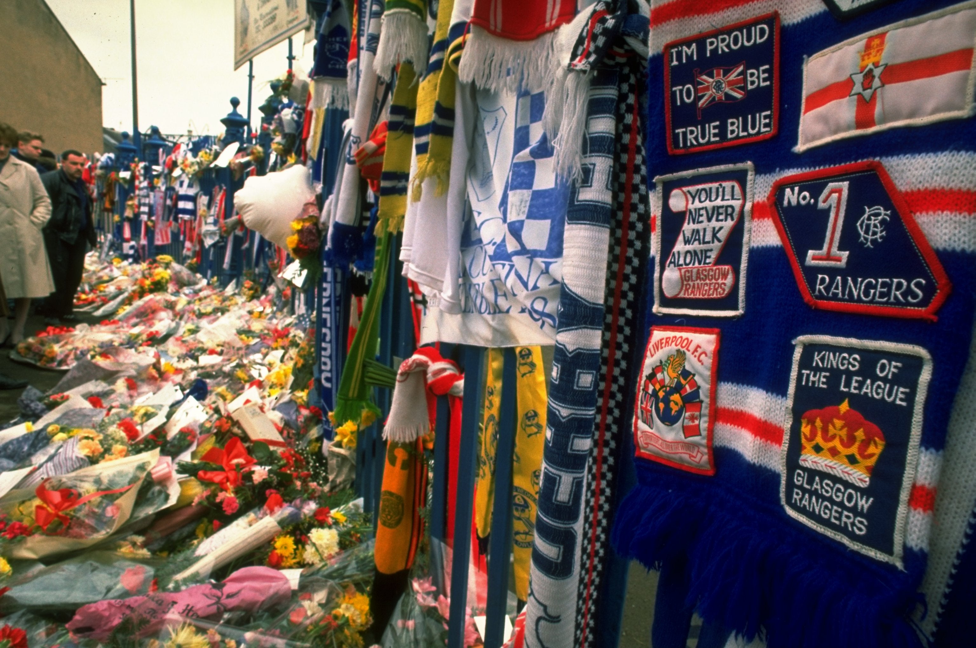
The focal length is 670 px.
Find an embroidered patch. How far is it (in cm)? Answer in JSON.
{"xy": [854, 439], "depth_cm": 30.9}
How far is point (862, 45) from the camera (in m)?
0.304
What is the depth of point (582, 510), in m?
0.418
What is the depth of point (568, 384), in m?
0.412
